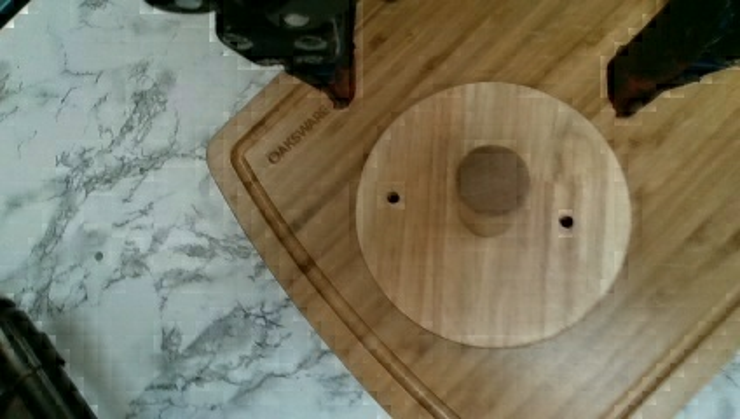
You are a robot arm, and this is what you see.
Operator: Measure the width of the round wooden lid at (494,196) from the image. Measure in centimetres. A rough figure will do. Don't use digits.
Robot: fourteen centimetres
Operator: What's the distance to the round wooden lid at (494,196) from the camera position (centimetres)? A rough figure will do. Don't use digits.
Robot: twenty-two centimetres
